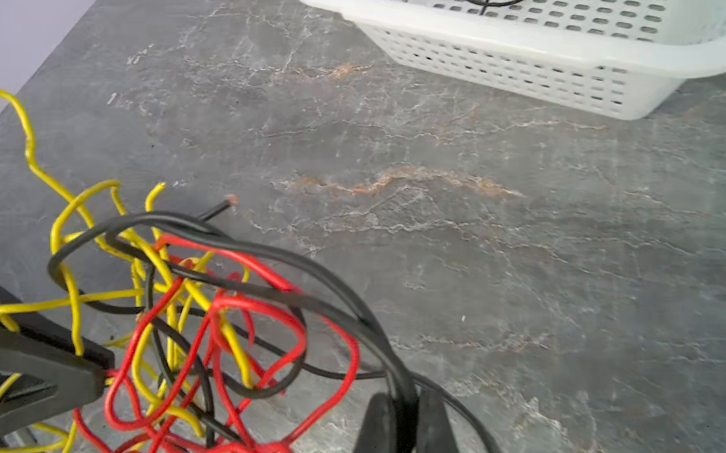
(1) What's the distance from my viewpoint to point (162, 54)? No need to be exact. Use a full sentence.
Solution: As far as I can tell, point (162, 54) is 47 centimeters from the camera.
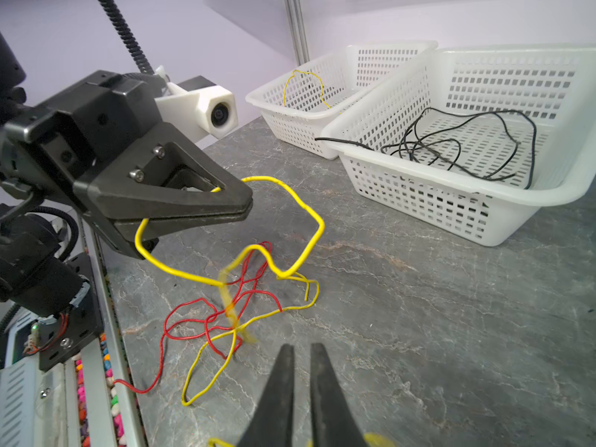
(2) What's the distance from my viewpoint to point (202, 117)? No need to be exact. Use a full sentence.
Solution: As far as I can tell, point (202, 117) is 21 centimeters from the camera.
